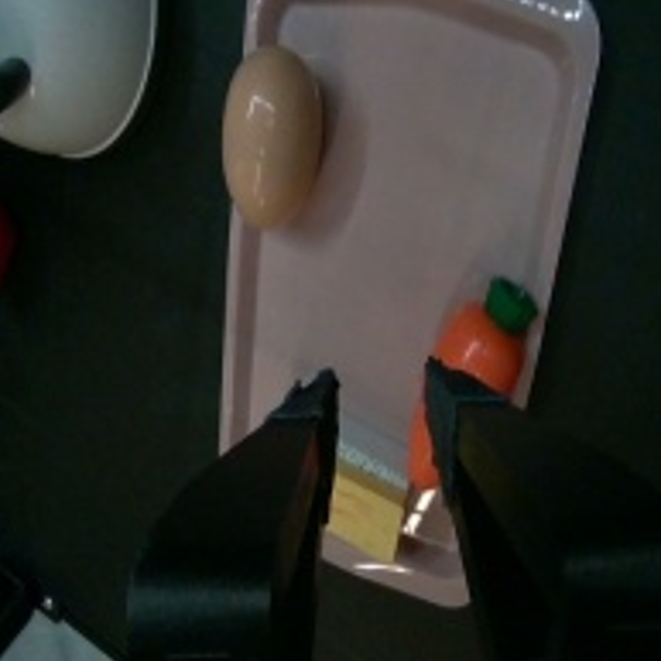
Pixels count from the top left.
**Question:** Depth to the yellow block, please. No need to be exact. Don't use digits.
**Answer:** Two hundred twenty-eight millimetres

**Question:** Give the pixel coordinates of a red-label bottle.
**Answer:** Not visible

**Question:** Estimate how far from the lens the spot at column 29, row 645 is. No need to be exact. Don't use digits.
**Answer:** Four hundred one millimetres

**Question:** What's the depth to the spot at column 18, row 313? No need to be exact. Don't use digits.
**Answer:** Three hundred thirty-nine millimetres

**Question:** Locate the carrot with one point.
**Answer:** column 484, row 337

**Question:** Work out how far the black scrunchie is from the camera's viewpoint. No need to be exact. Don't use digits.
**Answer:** No black scrunchie in this image

